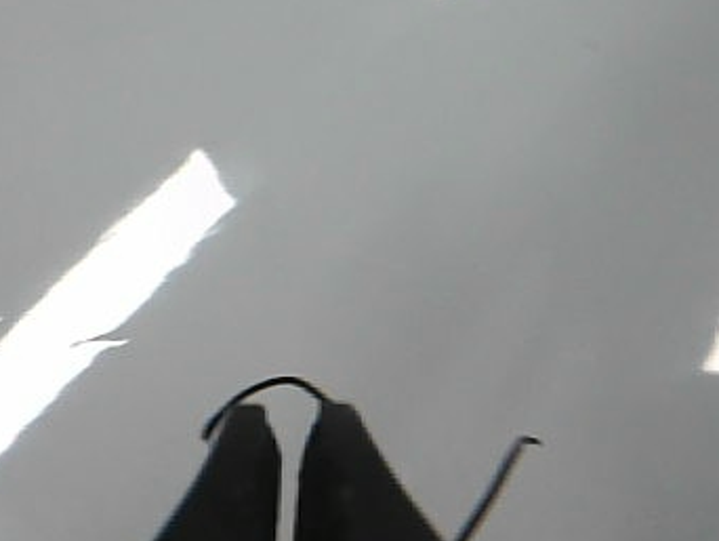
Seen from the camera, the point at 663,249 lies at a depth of 14.8 inches.
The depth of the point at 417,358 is 13.4 inches.
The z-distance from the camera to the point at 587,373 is 13.6 inches.
